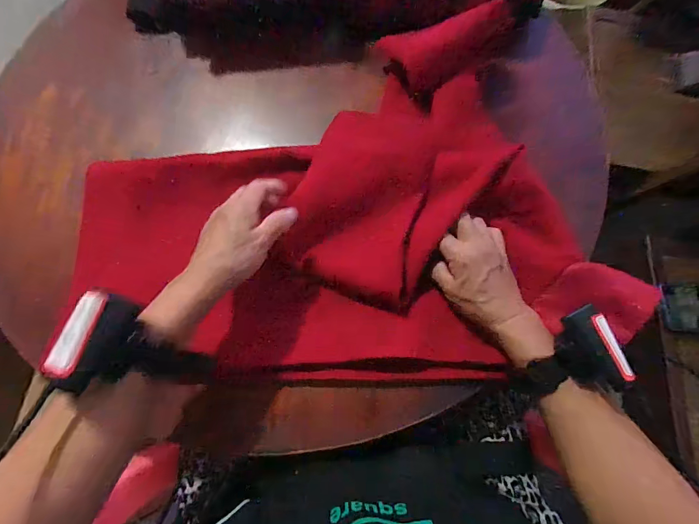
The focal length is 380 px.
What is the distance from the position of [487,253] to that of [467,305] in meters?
0.056

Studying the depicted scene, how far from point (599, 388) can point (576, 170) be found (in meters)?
0.257

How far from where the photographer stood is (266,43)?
532 mm

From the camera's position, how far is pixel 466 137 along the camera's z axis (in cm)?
43.6

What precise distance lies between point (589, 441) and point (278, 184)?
0.360 metres

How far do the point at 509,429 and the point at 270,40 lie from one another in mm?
589

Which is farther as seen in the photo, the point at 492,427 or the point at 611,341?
the point at 492,427

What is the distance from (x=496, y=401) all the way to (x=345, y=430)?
7.13 inches

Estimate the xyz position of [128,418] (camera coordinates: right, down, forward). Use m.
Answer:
(-0.176, 0.125, 0.308)

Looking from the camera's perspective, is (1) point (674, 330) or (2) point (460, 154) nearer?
(2) point (460, 154)

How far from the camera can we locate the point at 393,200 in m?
0.413

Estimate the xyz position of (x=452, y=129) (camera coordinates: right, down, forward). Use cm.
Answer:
(12.4, -15.8, 44.6)

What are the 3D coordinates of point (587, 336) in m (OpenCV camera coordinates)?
(0.202, 0.063, 0.315)

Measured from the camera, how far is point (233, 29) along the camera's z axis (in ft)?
1.718

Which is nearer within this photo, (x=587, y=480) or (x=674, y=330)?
(x=587, y=480)

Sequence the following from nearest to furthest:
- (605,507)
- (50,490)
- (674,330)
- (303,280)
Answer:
1. (50,490)
2. (605,507)
3. (303,280)
4. (674,330)

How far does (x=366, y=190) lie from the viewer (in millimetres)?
422

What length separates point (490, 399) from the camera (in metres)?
0.431

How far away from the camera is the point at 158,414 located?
0.334 meters

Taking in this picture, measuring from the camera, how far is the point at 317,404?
387mm

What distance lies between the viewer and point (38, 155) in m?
0.490

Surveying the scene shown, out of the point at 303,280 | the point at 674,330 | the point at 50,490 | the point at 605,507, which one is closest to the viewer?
the point at 50,490

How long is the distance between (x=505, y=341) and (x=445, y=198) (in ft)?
0.534
